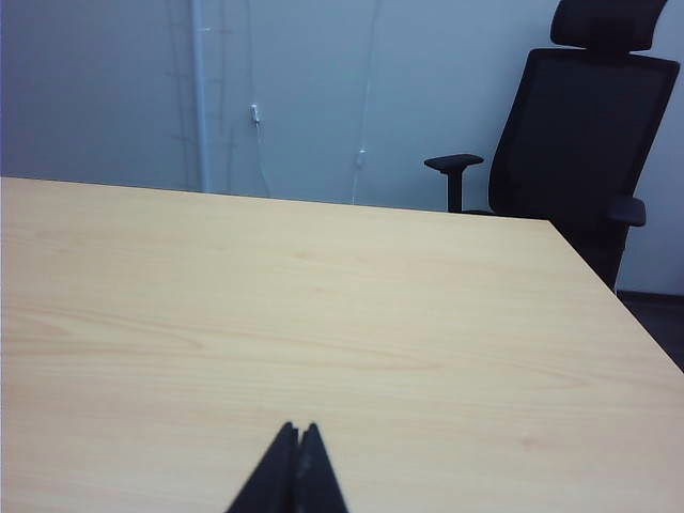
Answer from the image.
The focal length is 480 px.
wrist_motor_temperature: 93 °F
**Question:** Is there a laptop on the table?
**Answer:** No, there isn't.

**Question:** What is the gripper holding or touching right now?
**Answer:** The gripper isn't holding anything.

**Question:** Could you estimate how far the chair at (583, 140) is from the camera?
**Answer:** 1.43 m

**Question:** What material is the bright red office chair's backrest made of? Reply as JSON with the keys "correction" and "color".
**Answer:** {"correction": "The office chair is not bright red; it is black.", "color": "black"}

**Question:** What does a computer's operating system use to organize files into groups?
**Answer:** Folders, also called directories.

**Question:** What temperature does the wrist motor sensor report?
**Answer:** 93 °F

